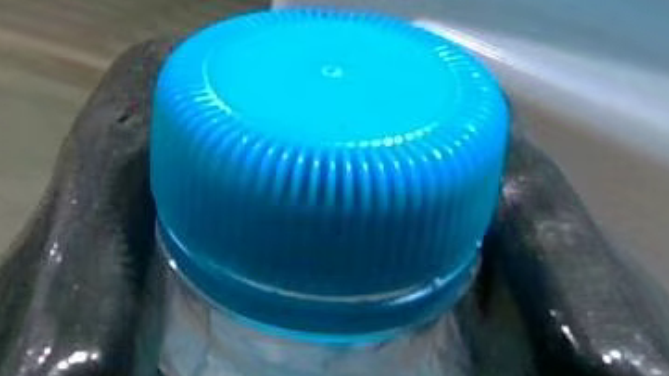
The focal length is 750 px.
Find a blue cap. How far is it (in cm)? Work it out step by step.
Location: (330, 143)
Edges: (150, 152), (496, 193)
Size in pixels = √((496 − 150)² + (193 − 152)²) = 348 px
Physical size ≈ 3.0 cm
Distance from the camera = focal length × physical size / size in pixels = 750 × 3.0 / 348 = 6.5 cm
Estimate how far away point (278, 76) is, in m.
0.066
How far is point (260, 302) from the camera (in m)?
0.061
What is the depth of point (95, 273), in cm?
5.9
